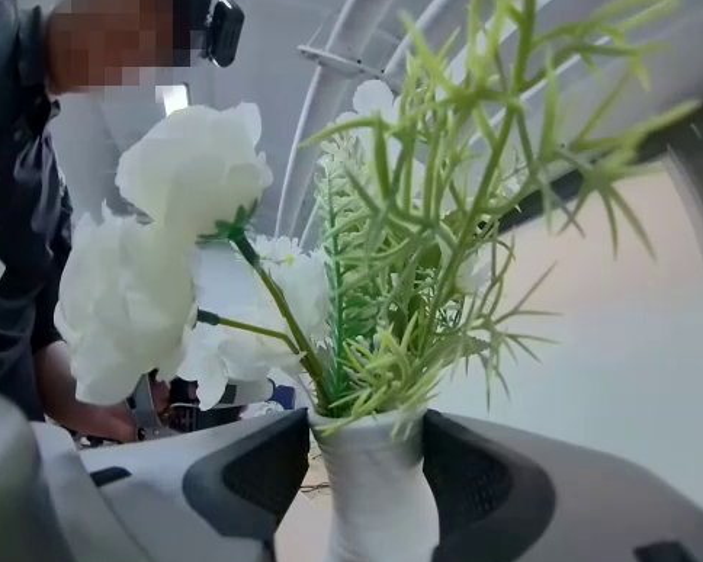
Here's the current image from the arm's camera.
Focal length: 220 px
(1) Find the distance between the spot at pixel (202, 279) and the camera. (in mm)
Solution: 2755 mm
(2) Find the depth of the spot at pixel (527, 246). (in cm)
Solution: 69.2 cm
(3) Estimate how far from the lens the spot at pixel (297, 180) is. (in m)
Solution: 1.000 m
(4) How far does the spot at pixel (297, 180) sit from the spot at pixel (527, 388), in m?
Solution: 1.284 m
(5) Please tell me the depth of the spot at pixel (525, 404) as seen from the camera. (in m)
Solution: 0.564 m
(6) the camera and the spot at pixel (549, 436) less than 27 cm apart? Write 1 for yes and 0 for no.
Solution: 0
